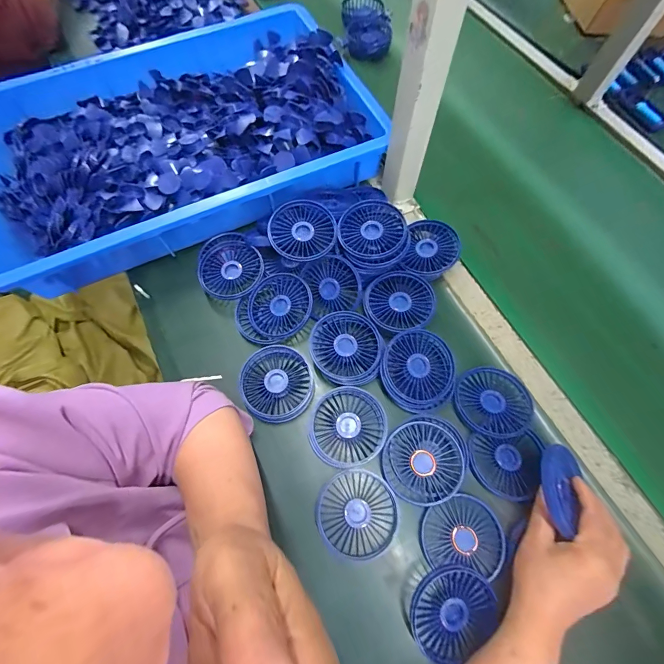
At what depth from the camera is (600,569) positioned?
0.962 feet

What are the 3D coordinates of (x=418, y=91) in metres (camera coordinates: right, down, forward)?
(0.095, -0.264, 0.377)

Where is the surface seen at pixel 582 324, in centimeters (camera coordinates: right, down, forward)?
(34.9, -1.0, 47.8)

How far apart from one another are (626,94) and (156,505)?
925 millimetres

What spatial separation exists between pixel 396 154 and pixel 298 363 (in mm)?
309

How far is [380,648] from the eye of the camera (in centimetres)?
33.9

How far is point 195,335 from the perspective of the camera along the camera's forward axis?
1.522 feet

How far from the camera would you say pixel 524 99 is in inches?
25.11

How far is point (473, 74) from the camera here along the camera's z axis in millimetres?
639

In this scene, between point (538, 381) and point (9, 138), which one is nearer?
point (538, 381)

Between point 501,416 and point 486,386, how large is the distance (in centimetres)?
3.8

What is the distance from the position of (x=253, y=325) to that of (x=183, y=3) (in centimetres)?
66.3

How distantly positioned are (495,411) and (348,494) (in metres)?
0.196

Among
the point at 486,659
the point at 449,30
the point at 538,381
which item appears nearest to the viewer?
the point at 486,659

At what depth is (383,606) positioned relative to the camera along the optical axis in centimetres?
35.0

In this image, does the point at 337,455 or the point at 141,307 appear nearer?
the point at 337,455

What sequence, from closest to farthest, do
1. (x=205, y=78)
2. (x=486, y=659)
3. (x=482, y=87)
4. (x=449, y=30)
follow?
1. (x=486, y=659)
2. (x=449, y=30)
3. (x=205, y=78)
4. (x=482, y=87)

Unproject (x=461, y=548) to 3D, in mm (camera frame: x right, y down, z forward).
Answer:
(134, 223, 354)

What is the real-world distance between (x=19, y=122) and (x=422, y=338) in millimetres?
700

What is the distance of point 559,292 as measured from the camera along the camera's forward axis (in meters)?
0.494

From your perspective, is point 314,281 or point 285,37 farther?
point 285,37

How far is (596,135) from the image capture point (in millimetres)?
588

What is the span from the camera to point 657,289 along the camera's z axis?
0.550 m
